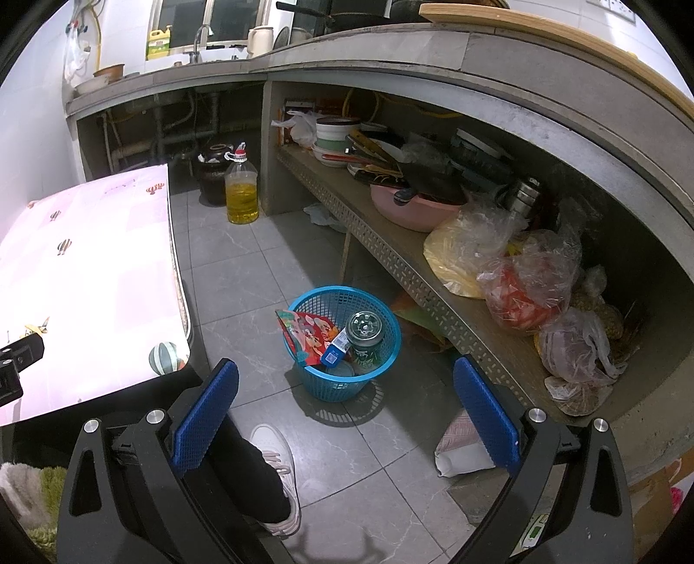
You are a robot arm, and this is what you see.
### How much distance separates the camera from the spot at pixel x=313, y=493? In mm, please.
470 millimeters

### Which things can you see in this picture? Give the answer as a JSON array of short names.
["blue basket", "red packet", "jar", "bottle of yellow liquid", "pink basin", "plastic bags", "shelf", "table", "shoe", "faucet", "gripper jaws"]

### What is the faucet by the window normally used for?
Turning running water on and off

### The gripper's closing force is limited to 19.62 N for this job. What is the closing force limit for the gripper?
The closing force is limited to 19.62 N.

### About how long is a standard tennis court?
About 24 metres

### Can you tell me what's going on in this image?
A gripper with two blue-padded jaws is held above a kitchen floor, facing a blue basket with a few items in it, next to a cluttered shelf under the counter.

